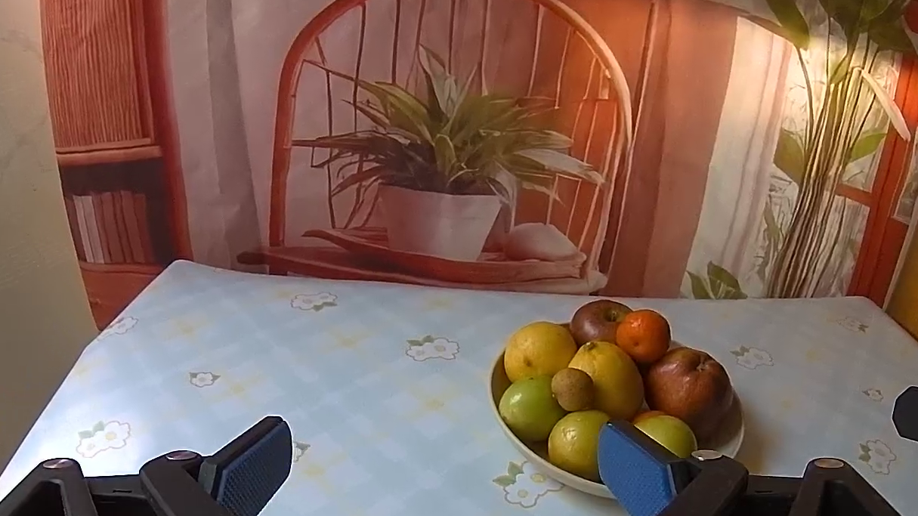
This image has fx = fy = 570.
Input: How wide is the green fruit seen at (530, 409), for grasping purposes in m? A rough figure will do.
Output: 0.03 meters
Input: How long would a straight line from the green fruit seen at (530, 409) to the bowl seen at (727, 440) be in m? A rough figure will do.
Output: 0.14 meters
